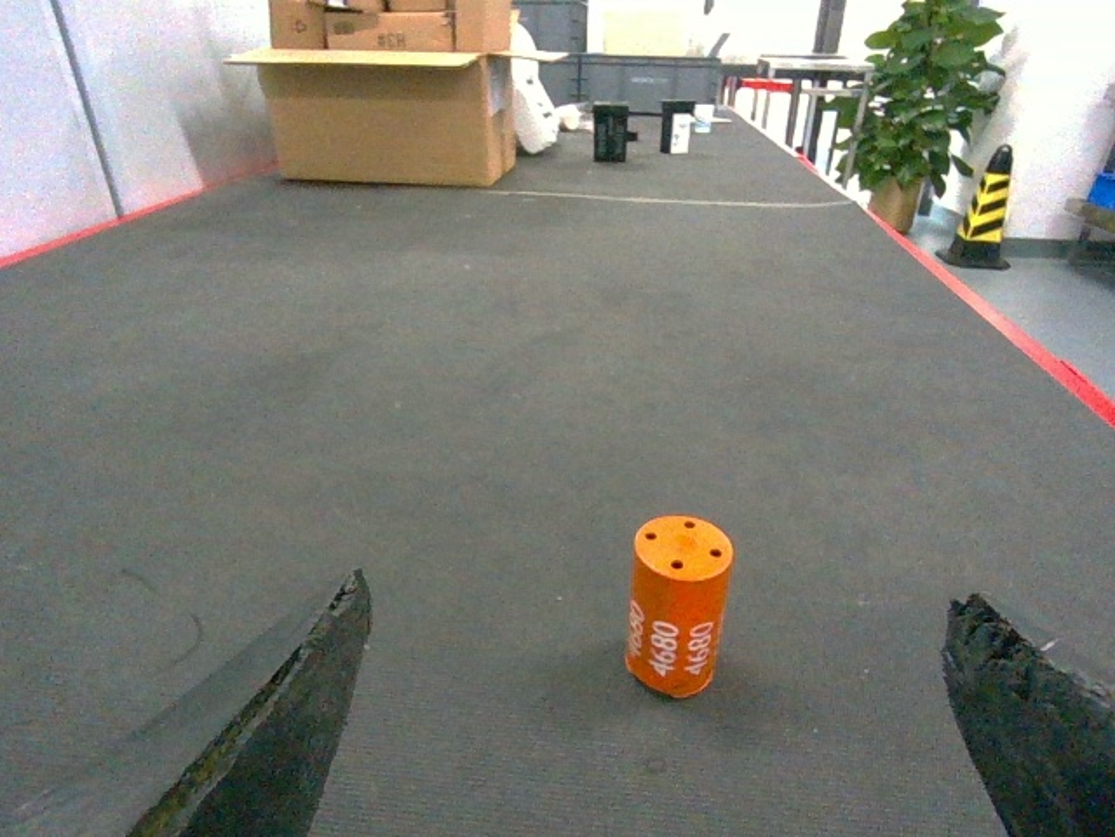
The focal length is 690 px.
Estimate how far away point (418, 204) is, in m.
1.289
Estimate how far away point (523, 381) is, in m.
0.651
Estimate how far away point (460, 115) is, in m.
1.362
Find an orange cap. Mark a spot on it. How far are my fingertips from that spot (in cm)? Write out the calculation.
Where the fingertips would meet: pixel (630, 589), depth ≈ 10.1 cm
Orange cap: pixel (678, 604), depth ≈ 30.7 cm
Ahead = object depth − fingertip depth = 30.7 − 10.1 = 20.6 cm
Right of the fingertips ≈ 4.0 cm
Down from the fingertips ≈ 5.3 cm
Total distance = √(ahead² + right² + down²) = √(20.6² + 4.0² + 5.3²) = 21.6 cm
